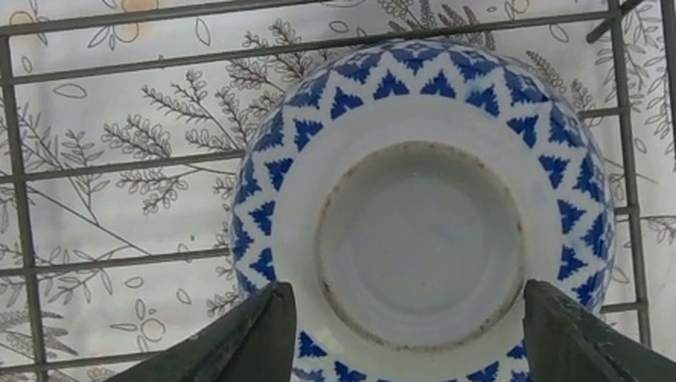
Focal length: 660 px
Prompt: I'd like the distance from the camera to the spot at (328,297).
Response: Around 15.2 centimeters.

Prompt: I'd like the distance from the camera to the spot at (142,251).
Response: Around 23.7 centimeters.

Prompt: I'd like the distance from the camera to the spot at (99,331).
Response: Around 23.9 centimeters.

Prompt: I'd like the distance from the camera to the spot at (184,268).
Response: Around 23.5 centimeters.

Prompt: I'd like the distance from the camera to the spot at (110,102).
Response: Around 24.0 centimeters.

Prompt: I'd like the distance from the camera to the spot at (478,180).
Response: Around 14.7 centimeters.

